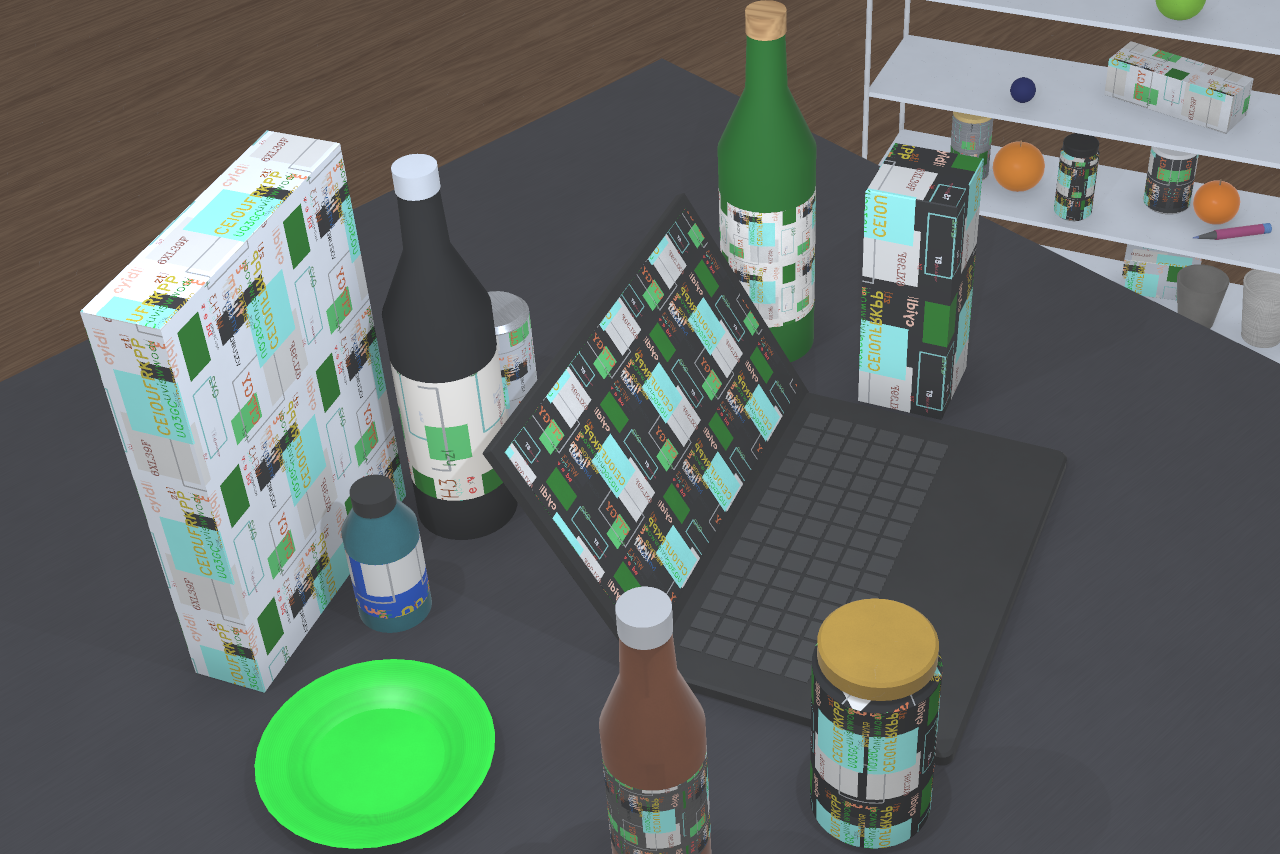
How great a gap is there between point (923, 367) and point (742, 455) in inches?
6.40

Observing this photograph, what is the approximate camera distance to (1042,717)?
1.159 meters

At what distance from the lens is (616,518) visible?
47.21 inches

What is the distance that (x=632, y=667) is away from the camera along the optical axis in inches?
37.27

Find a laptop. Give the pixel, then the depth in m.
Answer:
(761,488), 1.324 m

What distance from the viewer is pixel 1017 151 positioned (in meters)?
2.891

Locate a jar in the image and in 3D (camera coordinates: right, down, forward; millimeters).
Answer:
[874,722], at (133, 168, 1005)

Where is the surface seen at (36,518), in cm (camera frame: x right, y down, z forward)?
(-46.3, 7.0, 136.0)

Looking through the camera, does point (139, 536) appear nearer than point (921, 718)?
No

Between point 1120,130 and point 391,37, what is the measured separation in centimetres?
176.8

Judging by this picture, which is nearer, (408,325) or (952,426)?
(408,325)

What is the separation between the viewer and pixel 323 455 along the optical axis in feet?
4.002

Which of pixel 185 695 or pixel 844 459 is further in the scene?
pixel 844 459

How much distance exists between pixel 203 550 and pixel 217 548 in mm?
13

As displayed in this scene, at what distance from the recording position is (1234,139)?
8.810 feet

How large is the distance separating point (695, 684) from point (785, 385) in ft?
0.977

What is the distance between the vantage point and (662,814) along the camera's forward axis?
100.1 centimetres

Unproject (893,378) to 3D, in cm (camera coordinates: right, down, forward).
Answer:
(19.8, -3.8, 138.4)

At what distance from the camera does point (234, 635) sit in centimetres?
118.0
